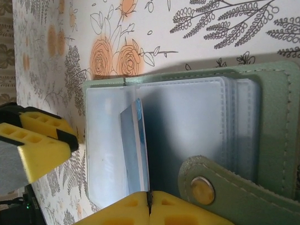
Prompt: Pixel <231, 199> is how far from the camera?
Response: approximately 6.8 cm

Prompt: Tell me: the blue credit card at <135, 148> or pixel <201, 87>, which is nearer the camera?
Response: pixel <201, 87>

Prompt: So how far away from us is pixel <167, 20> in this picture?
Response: approximately 11.3 cm

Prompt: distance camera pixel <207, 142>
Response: approximately 8.4 cm

